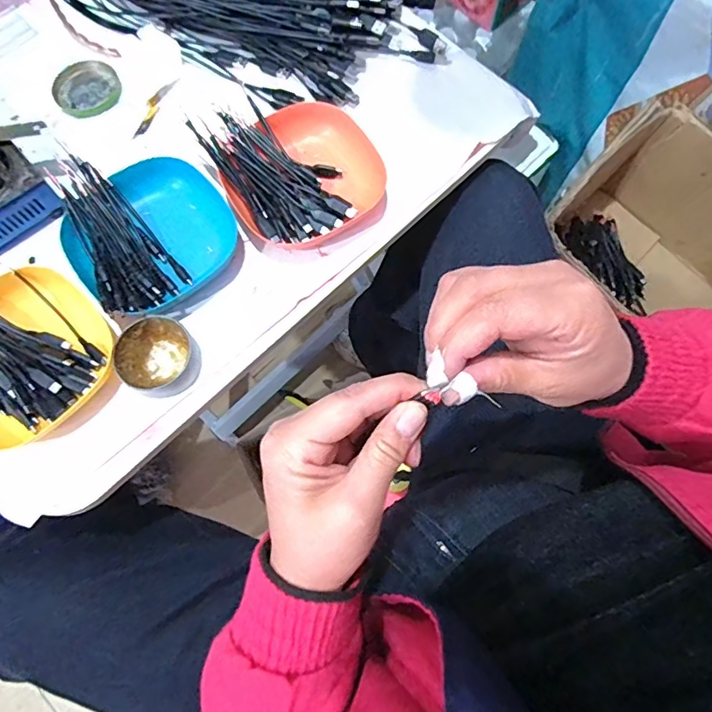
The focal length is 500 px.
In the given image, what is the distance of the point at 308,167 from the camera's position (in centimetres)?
47.6

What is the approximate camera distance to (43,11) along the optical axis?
1.819 feet

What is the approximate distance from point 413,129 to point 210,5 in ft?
0.850

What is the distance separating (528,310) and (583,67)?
689 millimetres

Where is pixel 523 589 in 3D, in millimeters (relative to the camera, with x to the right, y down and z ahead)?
(84, 118, 250)

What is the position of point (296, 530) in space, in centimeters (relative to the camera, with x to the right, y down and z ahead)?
(-2.8, 8.4, 23.9)

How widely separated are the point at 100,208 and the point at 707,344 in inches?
18.67

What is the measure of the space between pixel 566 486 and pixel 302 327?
67.7 centimetres

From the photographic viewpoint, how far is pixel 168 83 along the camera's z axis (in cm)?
51.9

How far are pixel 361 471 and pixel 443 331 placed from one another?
0.077 m

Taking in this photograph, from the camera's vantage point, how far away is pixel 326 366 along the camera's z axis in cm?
95.8

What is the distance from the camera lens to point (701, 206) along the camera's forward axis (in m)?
0.692

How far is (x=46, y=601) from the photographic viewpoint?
0.416 metres

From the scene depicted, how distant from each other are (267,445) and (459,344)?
0.334ft

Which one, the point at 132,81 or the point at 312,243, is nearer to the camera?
the point at 312,243

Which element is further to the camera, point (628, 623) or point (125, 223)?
point (125, 223)

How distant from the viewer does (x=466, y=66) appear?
0.517 metres

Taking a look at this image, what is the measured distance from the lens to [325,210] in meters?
0.440

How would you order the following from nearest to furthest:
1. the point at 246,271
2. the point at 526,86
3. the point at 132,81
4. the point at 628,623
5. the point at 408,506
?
the point at 628,623
the point at 408,506
the point at 246,271
the point at 132,81
the point at 526,86

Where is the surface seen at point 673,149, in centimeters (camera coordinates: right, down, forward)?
(42.9, -27.8, 67.1)

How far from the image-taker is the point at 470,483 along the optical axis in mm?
412

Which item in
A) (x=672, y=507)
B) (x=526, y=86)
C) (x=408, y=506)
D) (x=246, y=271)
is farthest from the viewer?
(x=526, y=86)
